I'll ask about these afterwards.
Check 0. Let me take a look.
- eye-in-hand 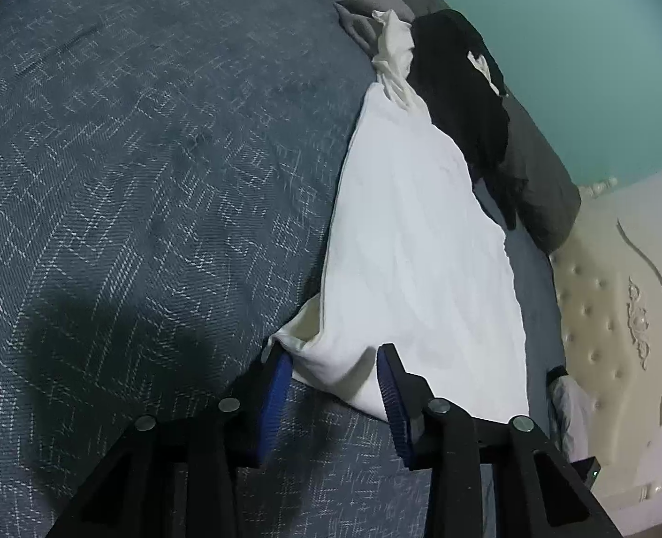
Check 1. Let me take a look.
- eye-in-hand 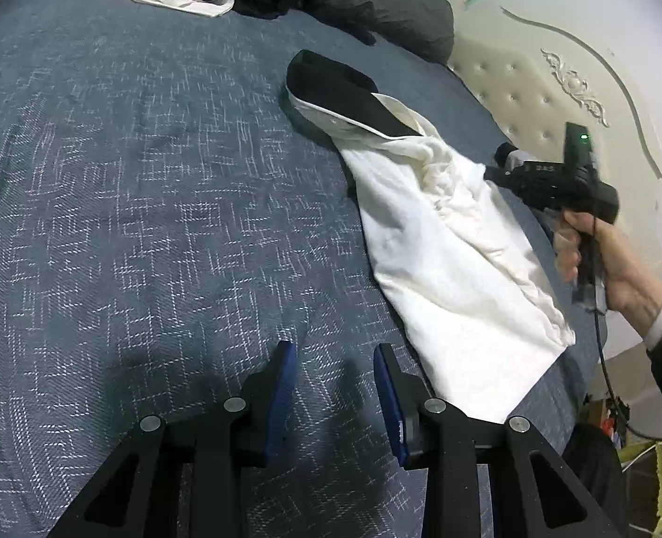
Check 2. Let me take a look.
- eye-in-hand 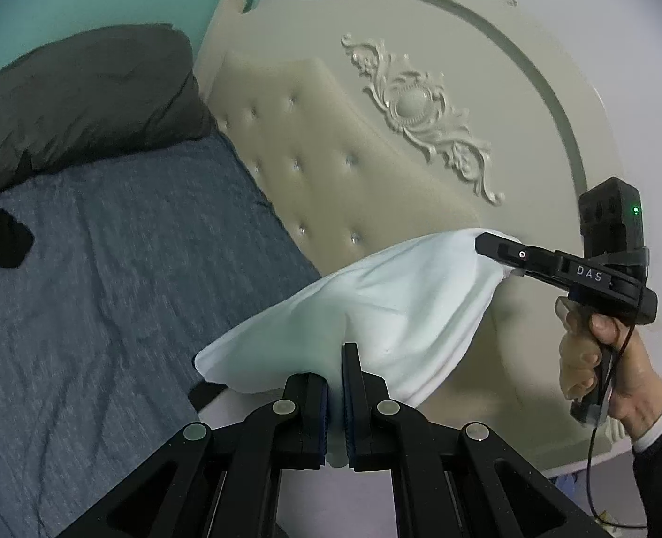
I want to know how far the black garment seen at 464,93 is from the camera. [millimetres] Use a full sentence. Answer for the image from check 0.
From the lens, the black garment seen at 464,93 is about 381 mm away.

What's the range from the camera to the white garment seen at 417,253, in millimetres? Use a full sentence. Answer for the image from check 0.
The white garment seen at 417,253 lies at roughly 222 mm from the camera.

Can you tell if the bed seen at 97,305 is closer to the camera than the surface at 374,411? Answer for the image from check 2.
No.

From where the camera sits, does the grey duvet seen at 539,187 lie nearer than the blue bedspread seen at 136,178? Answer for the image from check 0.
No.

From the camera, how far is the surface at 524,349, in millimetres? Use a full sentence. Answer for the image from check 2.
The range from the camera to the surface at 524,349 is 378 mm.

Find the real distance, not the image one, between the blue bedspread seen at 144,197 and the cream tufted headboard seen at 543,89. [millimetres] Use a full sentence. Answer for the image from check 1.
The blue bedspread seen at 144,197 and the cream tufted headboard seen at 543,89 sit about 1177 mm from each other.

